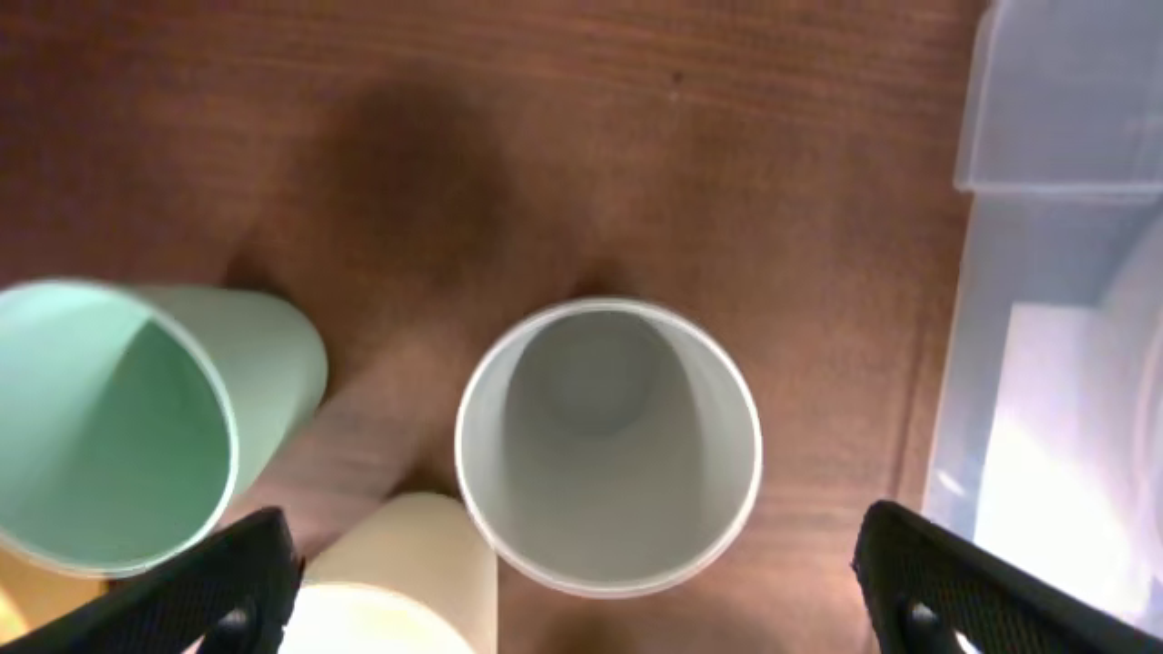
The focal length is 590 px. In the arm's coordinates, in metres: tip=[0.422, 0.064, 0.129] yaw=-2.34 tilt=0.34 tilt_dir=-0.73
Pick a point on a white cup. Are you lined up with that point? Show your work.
White cup: pixel (611, 442)
Going straight down, the gripper lands at: (586, 373)
Error right in the picture ≈ 0.010 m
Error up in the picture ≈ -0.028 m
Picture right, in the arm's axes = (cos(yaw), sin(yaw)) = (cos(-2.34), sin(-2.34)) = (-0.696, -0.718)
Picture up, in the arm's axes = (-sin(yaw), cos(yaw)) = (0.718, -0.696)
Move = error right · picture right + error up · picture up = 0.010 · (-0.696, -0.718) + (-0.028) · (0.718, -0.696) = (-0.027, 0.012) m
Target = tip + move = (0.422, 0.064) + (-0.027, 0.012) = (0.395, 0.076) m
Length of the move = √((-0.027)² + 0.012²) = 0.030 m
Lined up (within 0.02 m)? 0.030 ≥ 0.02, so no
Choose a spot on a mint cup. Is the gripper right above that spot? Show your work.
Mint cup: pixel (168, 375)
Going straight down, the gripper lands at: (586, 373)
Error right in the picture ≈ -0.155 m
Error up in the picture ≈ 0.000 m
Picture right, in the arm's axes = (cos(yaw), sin(yaw)) = (cos(-2.34), sin(-2.34)) = (-0.696, -0.718)
Picture up, in the arm's axes = (-sin(yaw), cos(yaw)) = (0.718, -0.696)
Move = error right · picture right + error up · picture up = -0.155 · (-0.696, -0.718) + 0.000 · (0.718, -0.696) = (0.108, 0.111) m
Target = tip + move = (0.422, 0.064) + (0.108, 0.111) = (0.530, 0.175) m
Length of the move = √(0.108² + 0.111²) = 0.155 m
Lined up (within 0.02 m)? 0.155 ≥ 0.02, so no
